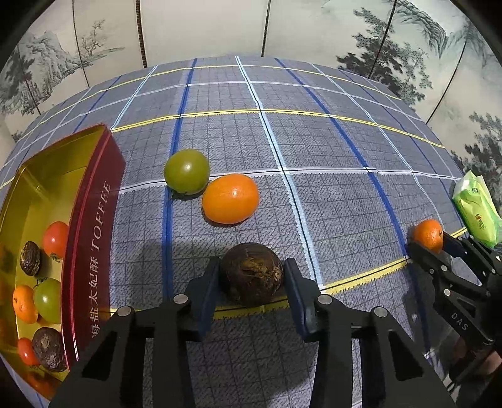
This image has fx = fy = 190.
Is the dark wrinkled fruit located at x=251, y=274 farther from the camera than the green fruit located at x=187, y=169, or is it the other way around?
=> the green fruit
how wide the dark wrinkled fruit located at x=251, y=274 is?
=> approx. 36 mm
